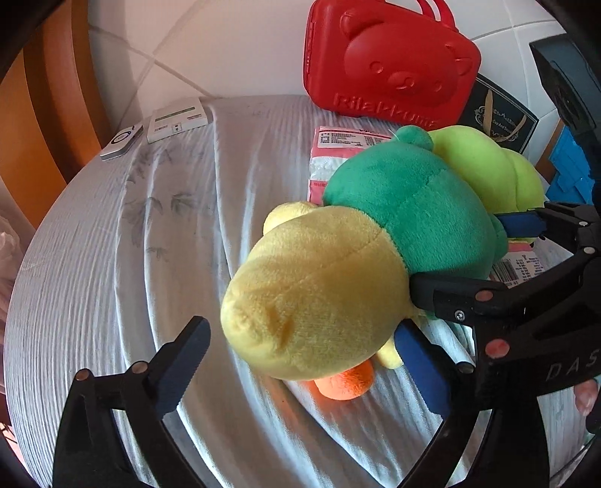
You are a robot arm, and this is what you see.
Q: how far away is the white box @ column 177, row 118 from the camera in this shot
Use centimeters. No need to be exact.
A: About 31 centimeters
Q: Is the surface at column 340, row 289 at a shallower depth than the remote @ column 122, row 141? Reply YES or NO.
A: YES
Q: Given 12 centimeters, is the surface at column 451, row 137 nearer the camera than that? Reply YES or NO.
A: NO
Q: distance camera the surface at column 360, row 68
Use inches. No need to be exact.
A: About 10 inches
